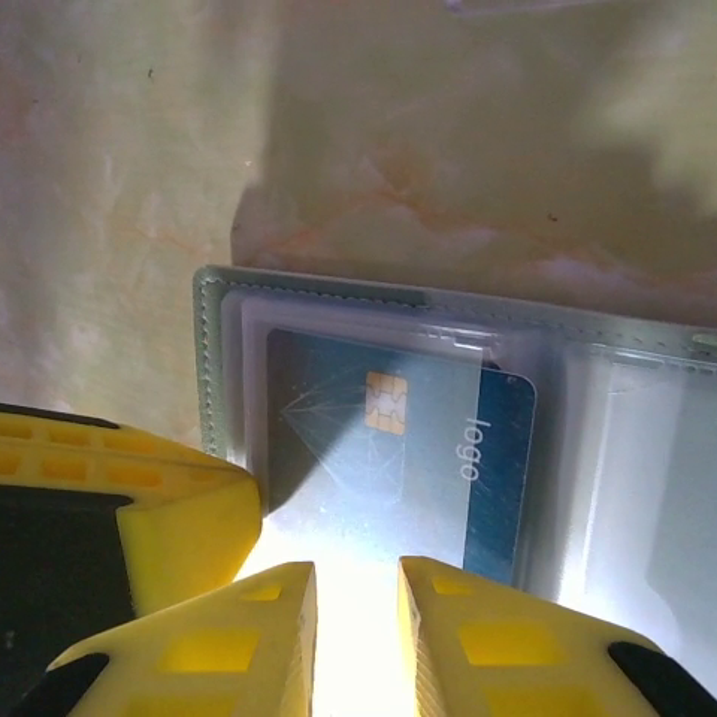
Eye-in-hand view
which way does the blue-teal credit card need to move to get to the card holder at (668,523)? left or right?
Right.
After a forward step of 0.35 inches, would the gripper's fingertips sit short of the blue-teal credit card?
Yes.
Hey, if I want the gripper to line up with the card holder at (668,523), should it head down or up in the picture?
Up.
